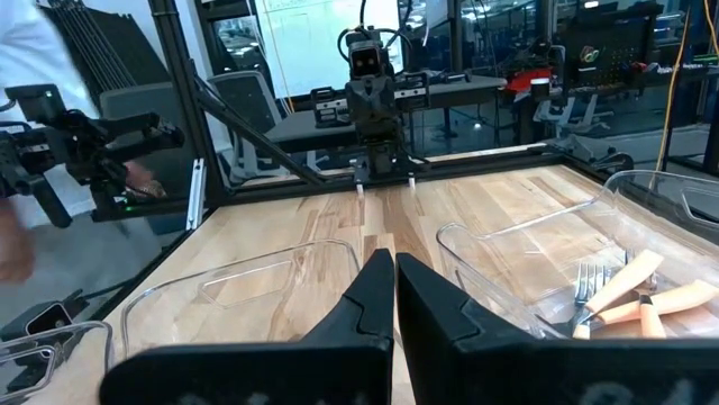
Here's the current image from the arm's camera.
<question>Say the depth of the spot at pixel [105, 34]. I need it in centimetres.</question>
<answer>247.5 cm</answer>
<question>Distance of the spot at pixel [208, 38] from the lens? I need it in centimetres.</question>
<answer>340.0 cm</answer>
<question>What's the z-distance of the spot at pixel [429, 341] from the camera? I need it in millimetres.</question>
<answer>71 mm</answer>
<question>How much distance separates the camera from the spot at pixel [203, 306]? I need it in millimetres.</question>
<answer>433 mm</answer>
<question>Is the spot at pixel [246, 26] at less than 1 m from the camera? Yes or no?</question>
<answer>No</answer>
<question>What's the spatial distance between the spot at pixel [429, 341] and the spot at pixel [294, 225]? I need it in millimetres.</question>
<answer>574 mm</answer>
